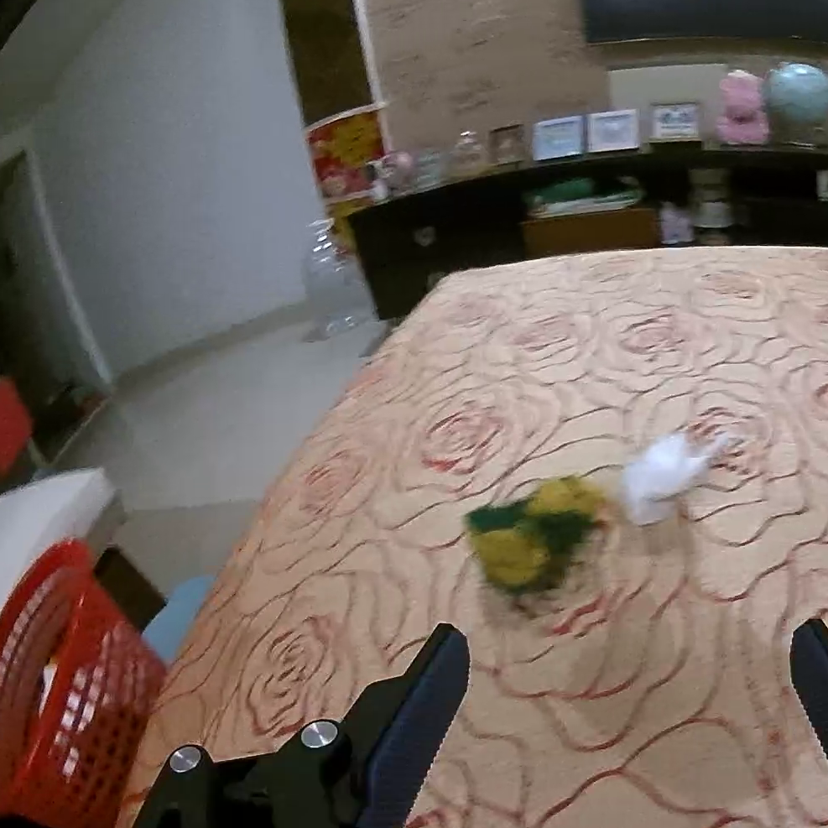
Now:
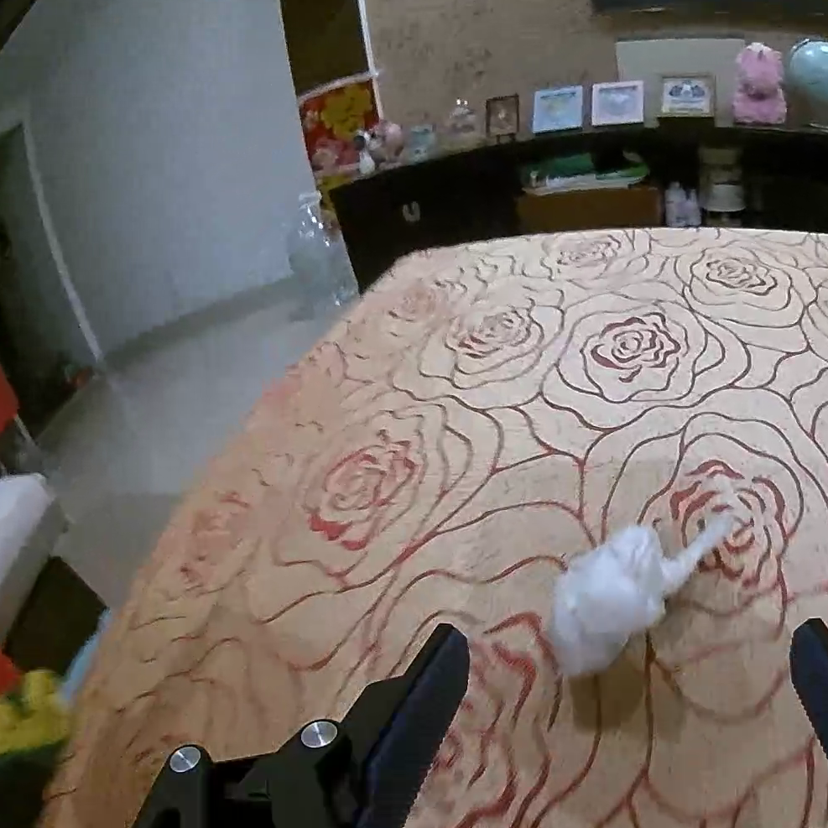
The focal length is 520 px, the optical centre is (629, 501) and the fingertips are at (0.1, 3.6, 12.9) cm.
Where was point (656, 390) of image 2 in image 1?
[672, 366]
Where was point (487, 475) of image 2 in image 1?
[556, 425]
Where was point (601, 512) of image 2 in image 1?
[639, 442]
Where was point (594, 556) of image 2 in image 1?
[638, 469]
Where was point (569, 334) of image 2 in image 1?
[602, 331]
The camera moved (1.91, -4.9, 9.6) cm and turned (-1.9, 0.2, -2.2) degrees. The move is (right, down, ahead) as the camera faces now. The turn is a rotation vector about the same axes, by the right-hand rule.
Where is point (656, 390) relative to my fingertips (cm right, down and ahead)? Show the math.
Same point in image 1: (672, 366)
Lens distortion: small
With the camera's turn undone = (672, 366) rotated by (1.9, -0.2, 2.2) degrees = (676, 349)
Shift in y = 349 - 390 = -41 px
Pixels from centre = 349 - 501 = -152 px
Depth = (focal length * move down - pixels from centre * move ahead) / shift = (520 * (-4.9) - (-152) * 9.6) / (-41) = (-2548 - (-1459.2)) / (-41) = -1088.8 / (-41) = 26.6 cm
Right of the camera = (x - centre x) * depth / focal length = (656 - 629) * 26.6 / 520 = 1.4 cm
Down from the camera = (y - centre y) * depth / focal length = (390 - 501) * 26.6 / 520 = -5.7 cm
Offset = (right, down, depth) - fingertips = (1.4, -5.7, 26.6) - (0.1, 3.6, 12.9) = (1.3, -9.3, 13.7) cm
Would the fingertips close on that exact spot? no
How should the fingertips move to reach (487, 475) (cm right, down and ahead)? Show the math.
Same point in image 1: (556, 425)
Lens distortion: small
With the camera's turn undone = (556, 425) rotated by (1.9, -0.2, 2.2) degrees = (557, 404)
Shift in y = 404 - 475 = -71 px
Pixels from centre = 404 - 501 = -97 px
Depth = (focal length * move down - pixels from centre * move ahead) / shift = (520 * (-4.9) - (-97) * 9.6) / (-71) = (-2548 - (-931.2)) / (-71) = -1616.8 / (-71) = 22.8 cm
Right of the camera ≈ -6.4 cm
Down from the camera ≈ -1.2 cm
Offset = (right, down, depth) - fingertips = (-6.4, -1.2, 22.8) - (0.1, 3.6, 12.9) = (-6.5, -4.8, 9.9) cm
Would the fingertips close on that exact spot? no
